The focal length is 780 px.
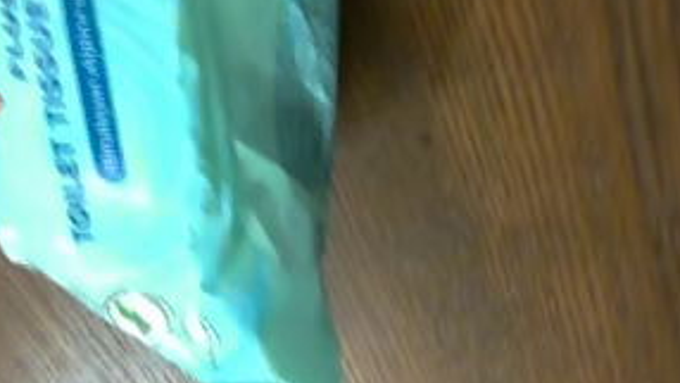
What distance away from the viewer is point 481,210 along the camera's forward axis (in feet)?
0.577

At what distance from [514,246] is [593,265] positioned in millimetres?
20

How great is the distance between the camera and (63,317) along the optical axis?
184mm

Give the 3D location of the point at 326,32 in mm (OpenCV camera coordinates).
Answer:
(-2, -26, 129)

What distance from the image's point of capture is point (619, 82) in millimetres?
164

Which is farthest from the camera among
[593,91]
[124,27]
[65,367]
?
[65,367]

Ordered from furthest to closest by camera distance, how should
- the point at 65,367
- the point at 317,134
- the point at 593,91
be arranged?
the point at 65,367, the point at 593,91, the point at 317,134

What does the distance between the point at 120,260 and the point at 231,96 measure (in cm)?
3.3

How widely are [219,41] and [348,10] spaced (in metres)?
0.046

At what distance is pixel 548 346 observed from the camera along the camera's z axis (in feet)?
0.635

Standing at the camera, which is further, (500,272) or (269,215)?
(500,272)

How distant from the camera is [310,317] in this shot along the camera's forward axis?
0.136m

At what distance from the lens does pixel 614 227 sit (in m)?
0.179

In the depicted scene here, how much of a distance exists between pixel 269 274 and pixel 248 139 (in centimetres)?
2.3

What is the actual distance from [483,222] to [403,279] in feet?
0.075

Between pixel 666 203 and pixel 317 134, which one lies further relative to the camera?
pixel 666 203

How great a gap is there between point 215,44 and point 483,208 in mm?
83

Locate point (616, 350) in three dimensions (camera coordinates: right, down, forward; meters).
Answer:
(0.069, 0.040, 0.195)

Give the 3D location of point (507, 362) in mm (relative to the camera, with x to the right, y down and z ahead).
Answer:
(42, 43, 196)

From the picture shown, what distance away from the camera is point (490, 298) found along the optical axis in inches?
7.35

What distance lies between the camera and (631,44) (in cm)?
16.0

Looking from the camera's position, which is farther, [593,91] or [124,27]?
[593,91]

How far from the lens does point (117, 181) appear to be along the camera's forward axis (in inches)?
4.69
